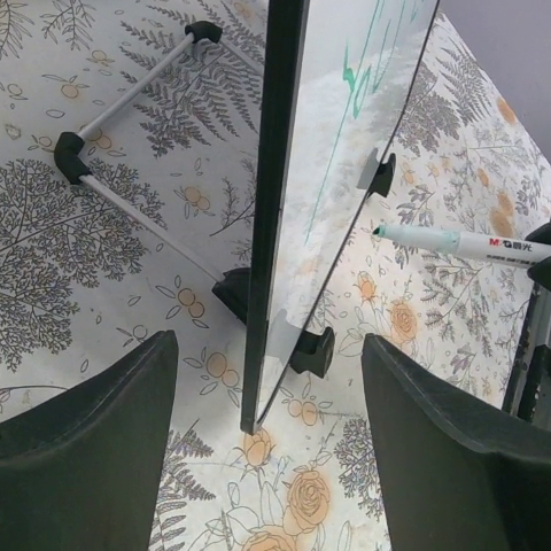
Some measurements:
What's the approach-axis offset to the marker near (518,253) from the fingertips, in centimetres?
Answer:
4.0
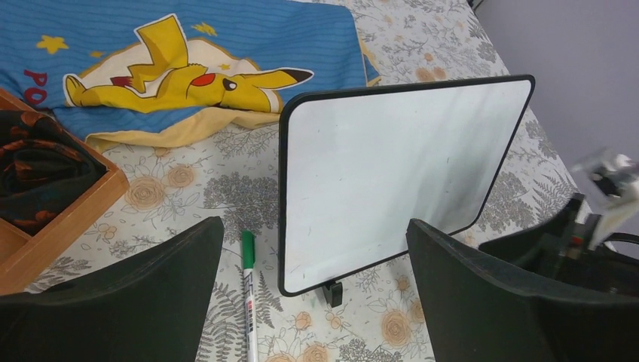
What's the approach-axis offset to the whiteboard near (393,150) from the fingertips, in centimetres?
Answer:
13.0
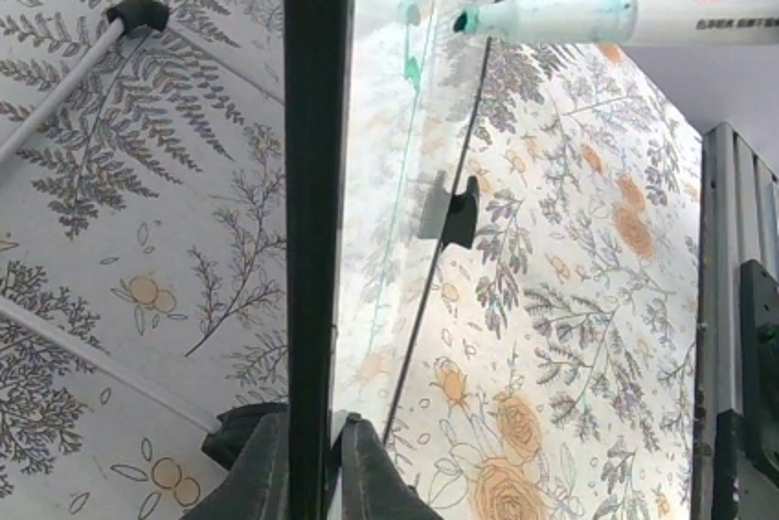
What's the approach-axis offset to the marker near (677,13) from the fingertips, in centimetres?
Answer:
4.9
